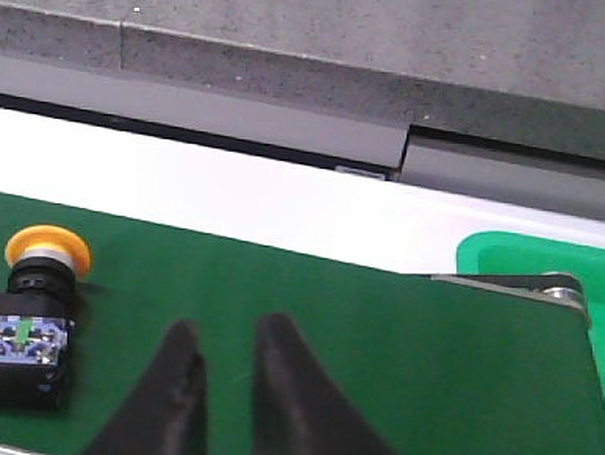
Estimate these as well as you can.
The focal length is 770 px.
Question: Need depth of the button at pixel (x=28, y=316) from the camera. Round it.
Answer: 0.32m from the camera.

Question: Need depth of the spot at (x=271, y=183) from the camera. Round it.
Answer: 0.57m from the camera.

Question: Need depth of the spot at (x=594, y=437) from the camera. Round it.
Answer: 0.34m from the camera.

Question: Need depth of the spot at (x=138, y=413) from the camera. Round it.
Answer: 0.09m from the camera.

